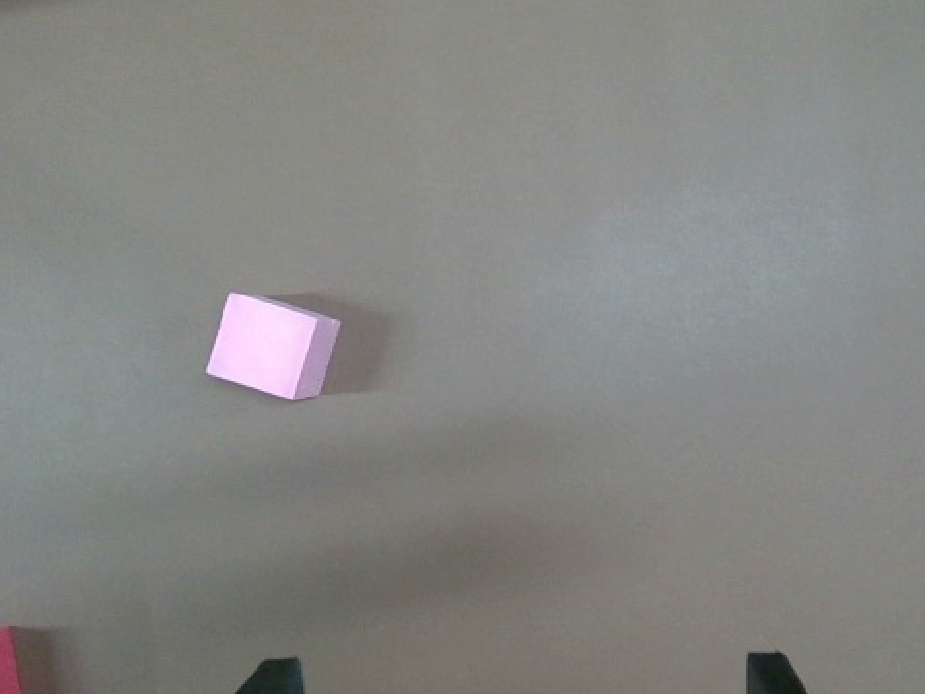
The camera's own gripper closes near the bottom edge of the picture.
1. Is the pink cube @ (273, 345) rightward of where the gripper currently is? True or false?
false
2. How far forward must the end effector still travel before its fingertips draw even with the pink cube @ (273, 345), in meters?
around 0.359 m
